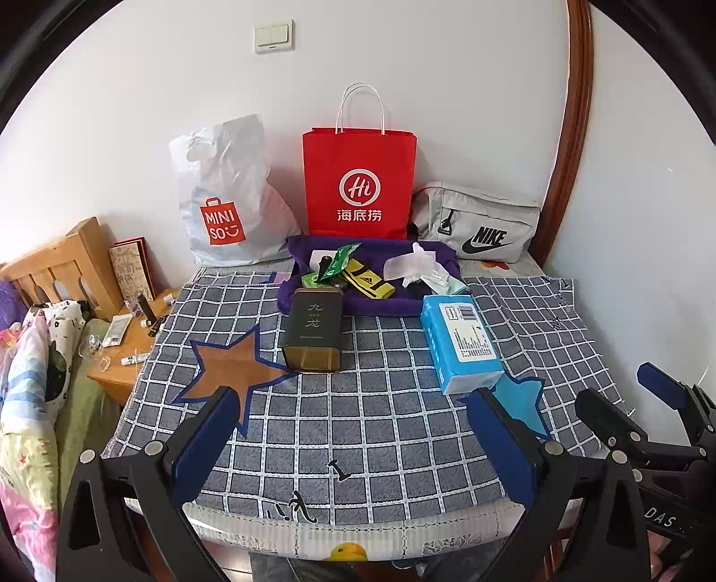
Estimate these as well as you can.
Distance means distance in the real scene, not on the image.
point 359,443 to point 319,330 dist: 0.161 metres
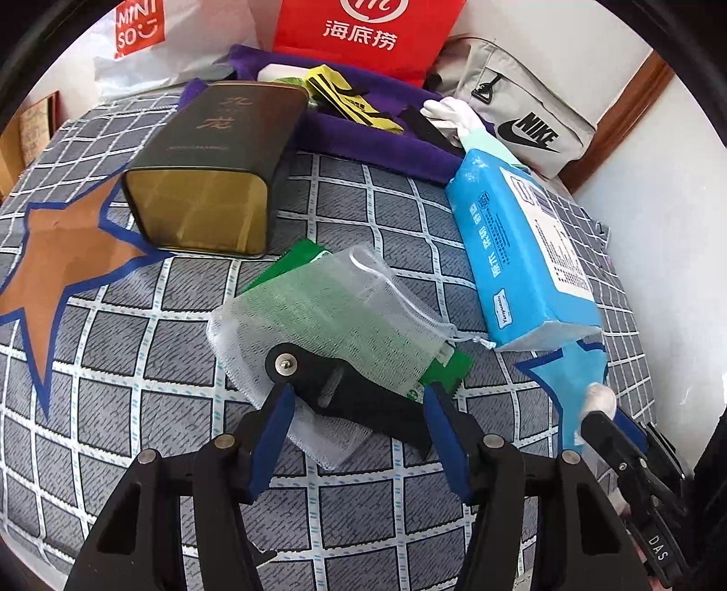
point 306,294 to point 550,376 dist: 0.191 metres
